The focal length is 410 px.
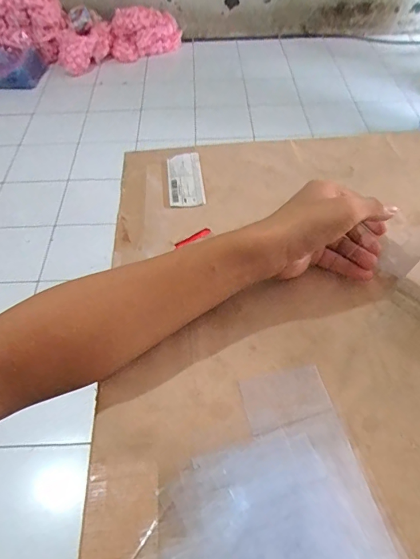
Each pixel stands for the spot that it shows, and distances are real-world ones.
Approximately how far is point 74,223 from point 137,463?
1.890m

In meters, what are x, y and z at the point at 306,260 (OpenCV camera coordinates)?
(0.086, -0.016, 0.363)

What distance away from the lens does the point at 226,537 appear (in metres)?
0.251

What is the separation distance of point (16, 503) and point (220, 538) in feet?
3.862

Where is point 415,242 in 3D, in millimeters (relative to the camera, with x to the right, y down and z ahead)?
(205, -38, 411)

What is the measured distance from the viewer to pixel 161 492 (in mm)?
271

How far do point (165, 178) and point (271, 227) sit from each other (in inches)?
8.34

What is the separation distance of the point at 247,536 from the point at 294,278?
0.208m

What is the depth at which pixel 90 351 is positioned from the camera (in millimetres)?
304

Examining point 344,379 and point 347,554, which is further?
point 344,379

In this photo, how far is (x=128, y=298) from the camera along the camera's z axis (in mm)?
307

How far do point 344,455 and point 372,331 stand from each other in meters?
0.108

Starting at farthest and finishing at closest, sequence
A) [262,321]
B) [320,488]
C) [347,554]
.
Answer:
[262,321] → [320,488] → [347,554]

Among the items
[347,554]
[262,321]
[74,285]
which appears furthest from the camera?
[262,321]

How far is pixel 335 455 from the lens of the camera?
281mm

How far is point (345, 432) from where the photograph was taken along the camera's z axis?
0.291m

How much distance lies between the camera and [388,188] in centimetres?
47.1

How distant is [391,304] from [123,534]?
0.272m

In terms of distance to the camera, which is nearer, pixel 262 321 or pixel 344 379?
pixel 344 379

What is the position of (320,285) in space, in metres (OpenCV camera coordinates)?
(0.101, 0.005, 0.375)

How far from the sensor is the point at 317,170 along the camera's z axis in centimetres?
49.3

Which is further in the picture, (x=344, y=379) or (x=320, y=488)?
(x=344, y=379)

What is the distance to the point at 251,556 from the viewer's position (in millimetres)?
241
